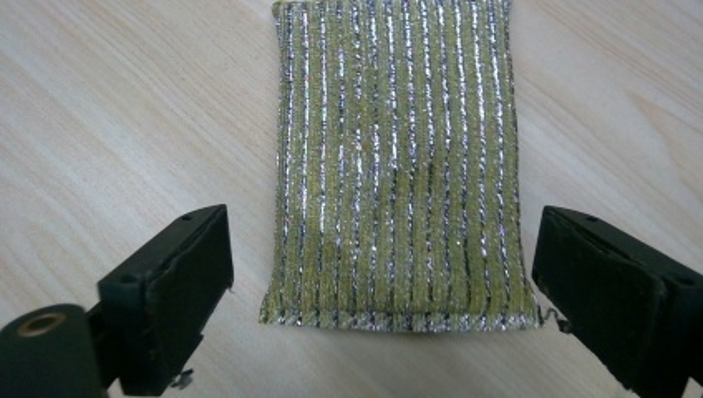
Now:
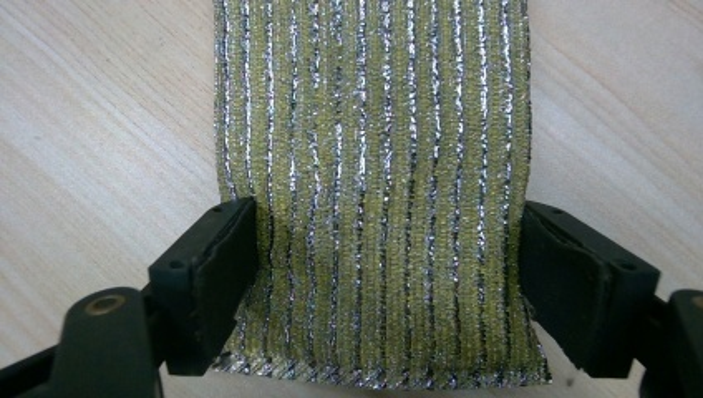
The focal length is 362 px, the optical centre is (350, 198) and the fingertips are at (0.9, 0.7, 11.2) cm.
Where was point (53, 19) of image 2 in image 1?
[143, 48]
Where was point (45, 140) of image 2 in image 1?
[128, 138]
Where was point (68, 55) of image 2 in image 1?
[153, 75]
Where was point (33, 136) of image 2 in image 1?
[119, 135]
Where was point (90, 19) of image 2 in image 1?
[172, 49]
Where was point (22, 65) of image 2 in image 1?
[115, 82]
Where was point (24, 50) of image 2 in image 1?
[118, 71]
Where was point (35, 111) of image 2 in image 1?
[123, 116]
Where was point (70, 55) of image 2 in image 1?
[154, 75]
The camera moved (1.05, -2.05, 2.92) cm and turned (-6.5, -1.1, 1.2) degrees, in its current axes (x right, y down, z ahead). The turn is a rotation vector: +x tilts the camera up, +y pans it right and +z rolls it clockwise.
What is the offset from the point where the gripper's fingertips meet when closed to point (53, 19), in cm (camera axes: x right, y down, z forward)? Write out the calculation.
Match in image 1: (143, 48)
Lens distortion: small
With the camera's turn undone = (143, 48) rotated by (6.5, 1.1, -1.2) degrees = (137, 4)
Disparity in x = 137 - 53 = 84 px
Pixels from centre = 137 - 350 = -213 px
Depth = (focal length · move right - pixels from centre · move ahead) / disparity = (362 · 1.05 - (-213) · 2.92) / 84 = (380.1 - (-621.96)) / 84 = 1002.06 / 84 = 11.9 cm
Right of the camera ≈ -9.9 cm
Down from the camera ≈ -6.0 cm
From the fingertips = (right, down, depth) - fingertips = (-9.9, -6.0, 11.9) - (0.9, 0.7, 11.2) = (-10.8, -6.7, 0.7) cm
If I closed now, would that point be between the fingertips? no
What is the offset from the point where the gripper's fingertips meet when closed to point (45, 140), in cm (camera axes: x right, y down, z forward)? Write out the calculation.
Match in image 1: (128, 138)
Lens distortion: small
With the camera's turn undone = (128, 138) rotated by (6.5, 1.1, -1.2) degrees = (130, 100)
Disparity in x = 130 - 45 = 85 px
Pixels from centre = 130 - 350 = -220 px
Depth = (focal length · move right - pixels from centre · move ahead) / disparity = (362 · 1.05 - (-220) · 2.92) / 85 = (380.1 - (-642.4)) / 85 = 1022.5 / 85 = 12.0 cm
Right of the camera = (x - centre x) · depth / focal length = (45 - 350) · 12.0 / 362 = -10.1 cm
Down from the camera = (y - centre y) · depth / focal length = (140 - 198) · 12.0 / 362 = -1.9 cm
From the fingertips = (right, down, depth) - fingertips = (-10.1, -1.9, 12.0) - (0.9, 0.7, 11.2) = (-11.0, -2.6, 0.8) cm
If I closed now, would that point be between the fingertips? no
